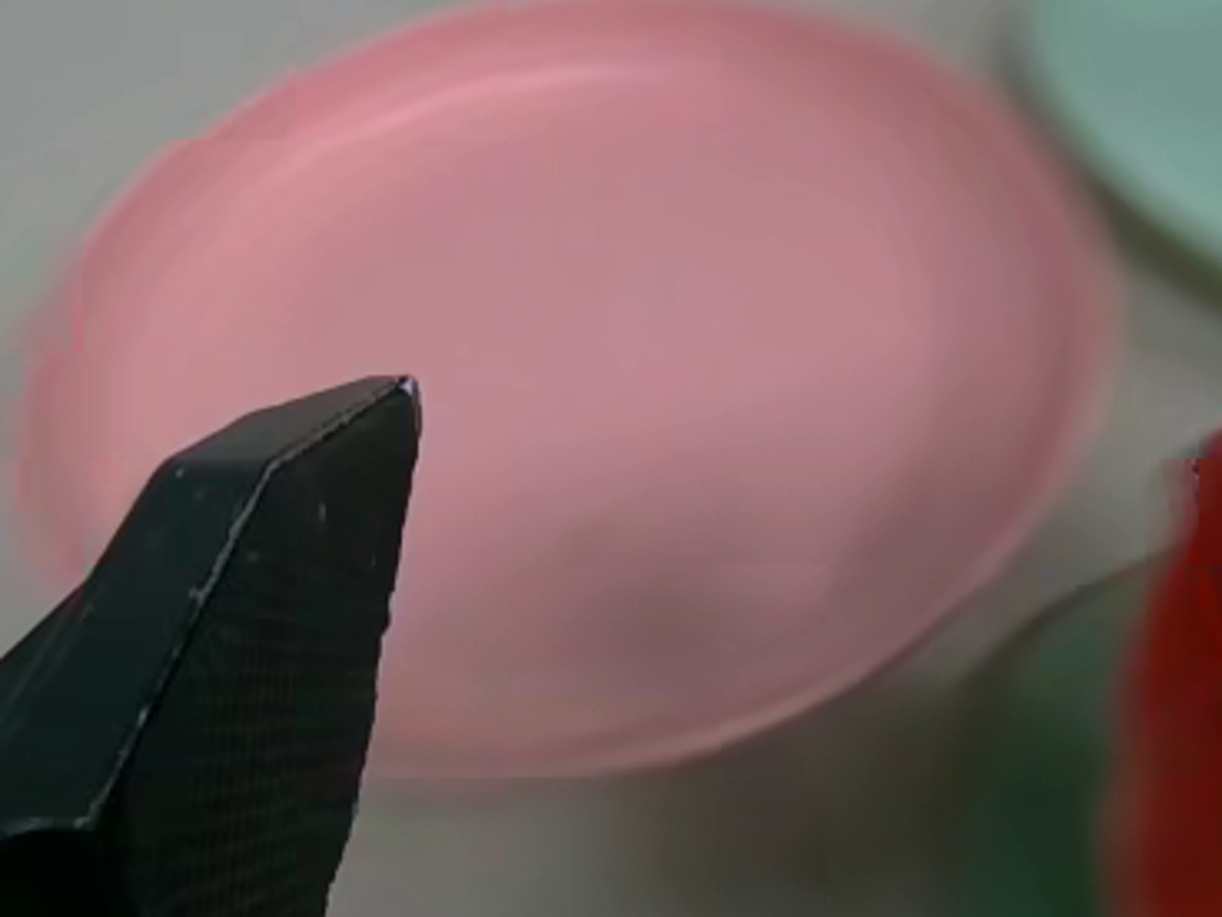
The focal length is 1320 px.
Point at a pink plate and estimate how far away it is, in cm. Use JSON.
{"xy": [745, 307], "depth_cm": 25.8}
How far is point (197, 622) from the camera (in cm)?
6.5
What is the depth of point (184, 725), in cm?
6.3
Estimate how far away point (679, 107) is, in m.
0.297
